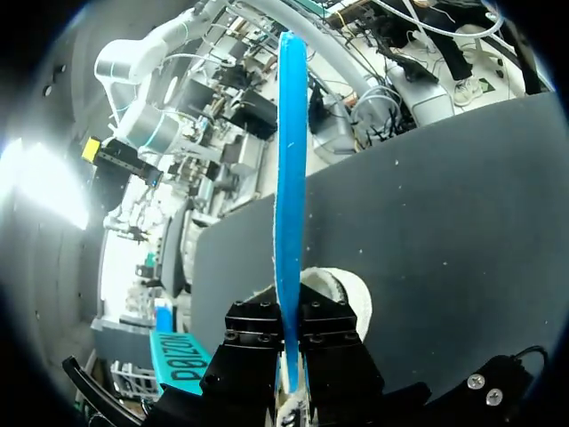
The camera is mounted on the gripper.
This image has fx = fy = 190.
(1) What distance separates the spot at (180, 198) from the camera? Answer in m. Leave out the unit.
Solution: 3.88
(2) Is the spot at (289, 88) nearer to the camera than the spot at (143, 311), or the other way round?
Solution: spot at (289, 88)
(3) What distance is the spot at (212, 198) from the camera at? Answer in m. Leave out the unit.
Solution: 3.01
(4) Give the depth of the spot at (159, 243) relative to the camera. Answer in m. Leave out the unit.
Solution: 2.99
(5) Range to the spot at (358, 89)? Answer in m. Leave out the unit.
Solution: 0.70
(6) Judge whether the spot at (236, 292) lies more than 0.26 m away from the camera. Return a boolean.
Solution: true
